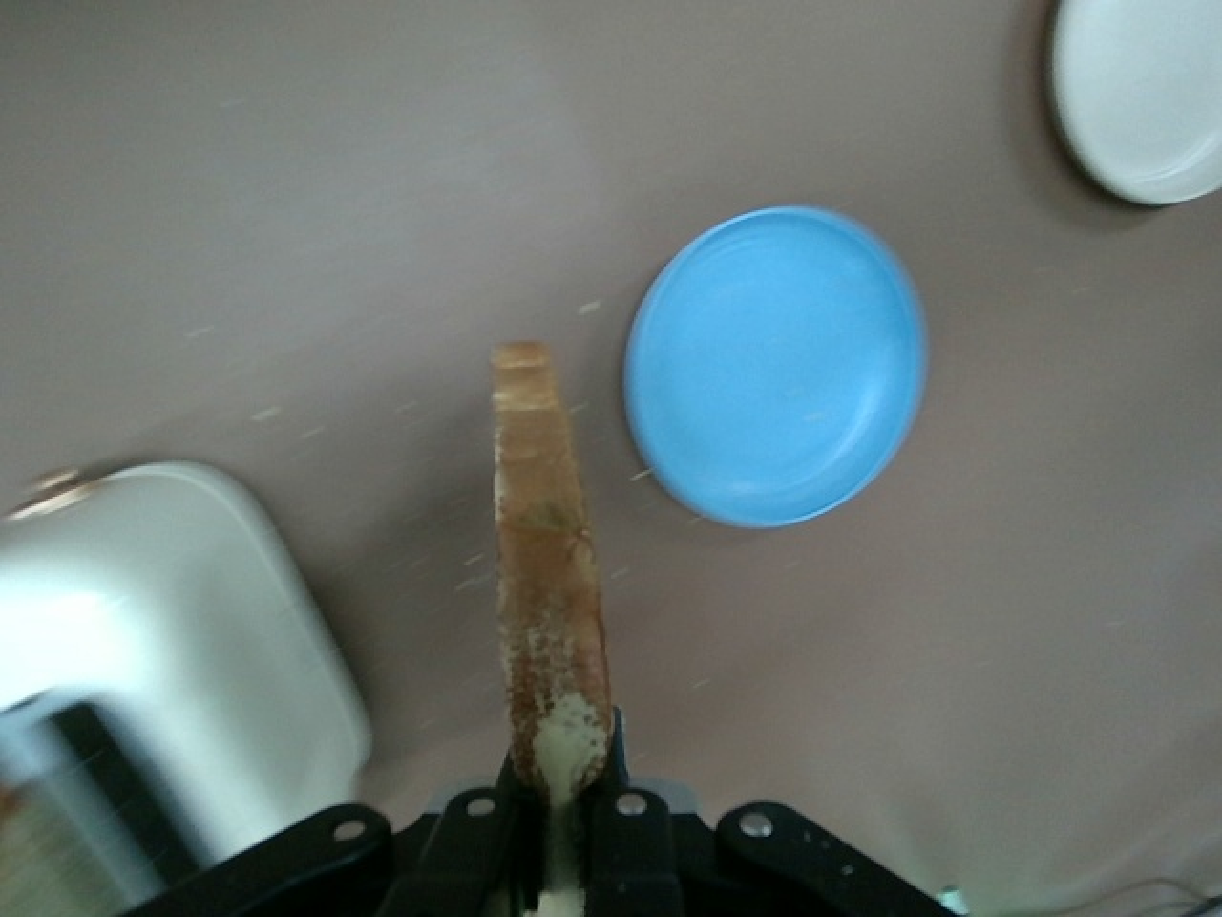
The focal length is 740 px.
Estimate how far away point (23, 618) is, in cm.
26.4
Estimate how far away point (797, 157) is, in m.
0.46
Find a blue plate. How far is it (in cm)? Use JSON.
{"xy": [774, 367], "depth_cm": 48.3}
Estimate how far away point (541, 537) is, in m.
0.13
